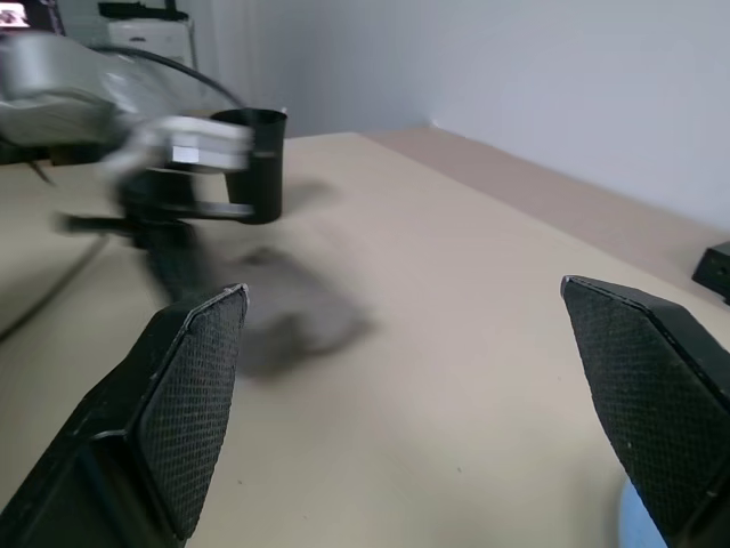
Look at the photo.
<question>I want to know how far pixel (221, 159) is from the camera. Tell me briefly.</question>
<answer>Around 26.6 centimetres.</answer>
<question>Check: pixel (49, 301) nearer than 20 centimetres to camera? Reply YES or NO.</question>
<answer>NO</answer>
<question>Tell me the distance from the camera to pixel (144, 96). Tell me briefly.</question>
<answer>Approximately 29.7 centimetres.</answer>
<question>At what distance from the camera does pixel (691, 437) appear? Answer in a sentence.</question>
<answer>The depth is 6.2 centimetres.</answer>
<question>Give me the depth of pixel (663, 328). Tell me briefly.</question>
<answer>Maybe 7.0 centimetres.</answer>
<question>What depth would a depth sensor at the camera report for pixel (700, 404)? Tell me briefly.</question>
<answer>6.0 centimetres or so.</answer>
